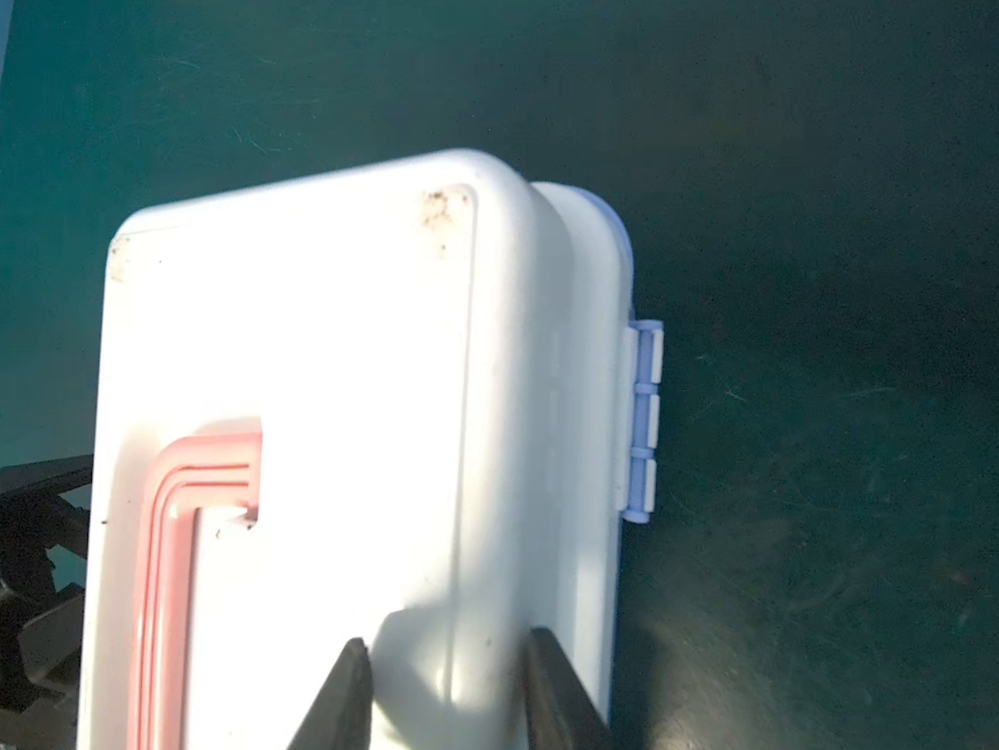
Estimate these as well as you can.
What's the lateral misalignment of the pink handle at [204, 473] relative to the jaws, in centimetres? Maybe 5.7 centimetres left.
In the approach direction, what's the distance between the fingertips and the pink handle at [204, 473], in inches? 1.6 inches ahead.
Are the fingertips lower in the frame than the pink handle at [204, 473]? Yes.
